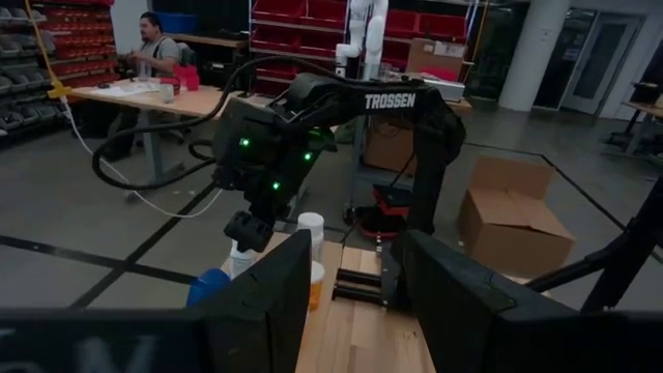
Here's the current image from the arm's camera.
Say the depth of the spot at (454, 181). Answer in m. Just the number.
3.51
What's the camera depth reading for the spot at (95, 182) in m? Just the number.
2.70
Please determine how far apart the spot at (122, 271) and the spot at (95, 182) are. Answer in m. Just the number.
1.21
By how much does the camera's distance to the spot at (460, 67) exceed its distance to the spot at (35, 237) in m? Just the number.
0.65
